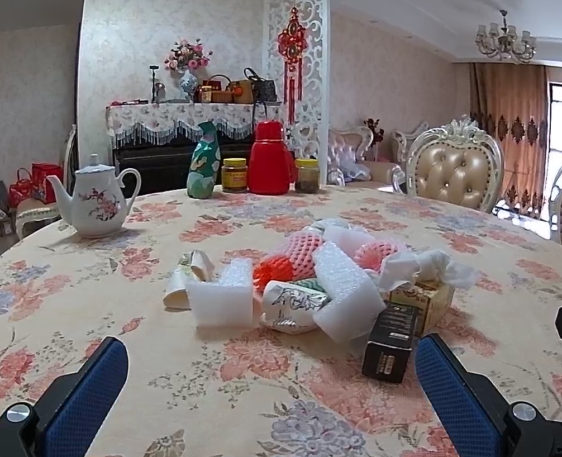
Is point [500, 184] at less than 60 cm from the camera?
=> no
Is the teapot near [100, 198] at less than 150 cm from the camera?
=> yes
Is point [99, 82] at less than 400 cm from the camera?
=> yes
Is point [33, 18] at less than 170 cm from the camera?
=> no
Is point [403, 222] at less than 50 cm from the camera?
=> no
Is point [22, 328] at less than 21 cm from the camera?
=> no
